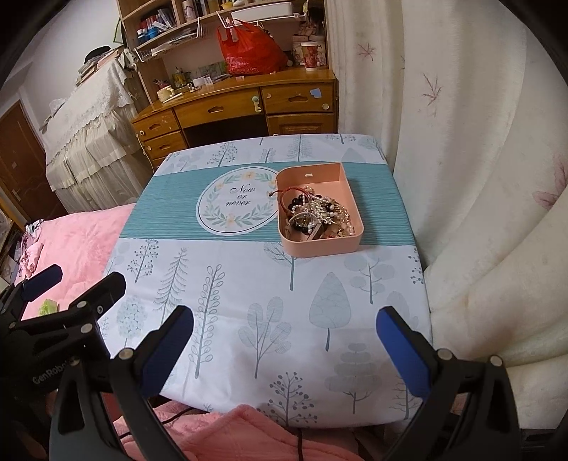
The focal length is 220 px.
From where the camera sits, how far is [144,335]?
297mm

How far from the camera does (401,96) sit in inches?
13.96

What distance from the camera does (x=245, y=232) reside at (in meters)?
0.390

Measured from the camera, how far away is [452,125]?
0.173 metres

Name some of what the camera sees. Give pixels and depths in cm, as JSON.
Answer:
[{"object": "pink tray", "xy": [321, 248], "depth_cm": 32.2}, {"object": "jewelry", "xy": [315, 214], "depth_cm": 34.9}]

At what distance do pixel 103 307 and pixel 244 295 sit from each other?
0.237 m

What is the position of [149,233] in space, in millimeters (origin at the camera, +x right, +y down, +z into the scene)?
(-310, -25, 427)

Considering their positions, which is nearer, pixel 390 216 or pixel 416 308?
pixel 416 308

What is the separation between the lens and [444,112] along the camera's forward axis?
177mm

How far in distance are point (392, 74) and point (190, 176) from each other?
557mm

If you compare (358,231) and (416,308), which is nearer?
(416,308)

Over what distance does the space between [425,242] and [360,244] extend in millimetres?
119

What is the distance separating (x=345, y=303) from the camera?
29.5cm

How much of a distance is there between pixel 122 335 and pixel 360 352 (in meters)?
0.412

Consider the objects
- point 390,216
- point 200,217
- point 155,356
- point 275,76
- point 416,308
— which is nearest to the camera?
point 155,356

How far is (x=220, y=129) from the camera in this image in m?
1.059

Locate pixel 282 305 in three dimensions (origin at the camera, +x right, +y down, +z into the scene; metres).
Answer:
(-0.004, 0.088, 0.307)

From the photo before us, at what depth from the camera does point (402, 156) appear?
0.359 meters
